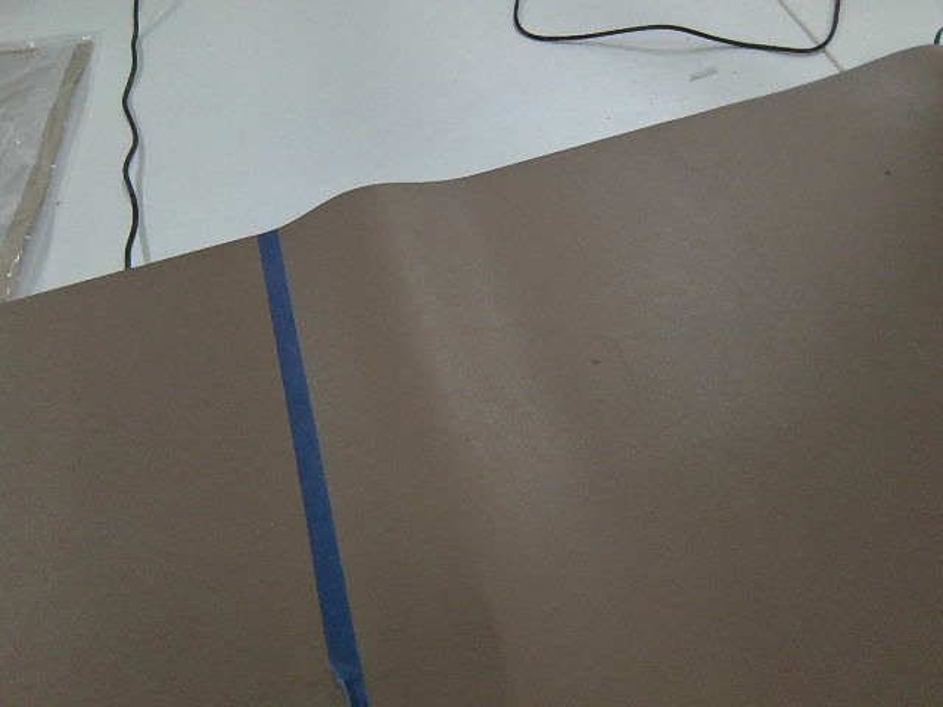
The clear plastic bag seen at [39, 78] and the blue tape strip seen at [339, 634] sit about 21.8 inches from each other.
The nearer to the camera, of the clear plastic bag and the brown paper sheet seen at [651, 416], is the brown paper sheet.
